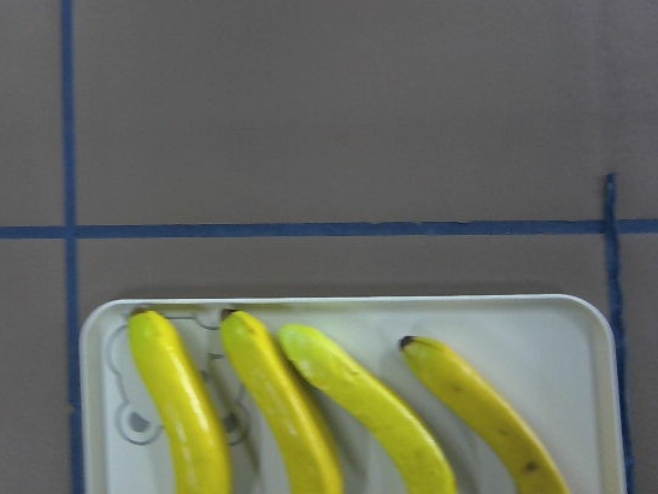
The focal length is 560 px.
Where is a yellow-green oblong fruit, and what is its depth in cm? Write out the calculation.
Location: (166, 368)
Opposite edges: (158, 410), (208, 395)
Size in pixels = √((208 − 158)² + (410 − 395)²) = 52 px
Physical size ≈ 3.6 cm
Depth = focal length × physical size ÷ size in pixels = 560 × 3.6 ÷ 52 = 38.8 cm
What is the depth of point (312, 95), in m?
0.43
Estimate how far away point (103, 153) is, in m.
0.44
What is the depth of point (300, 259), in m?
0.42
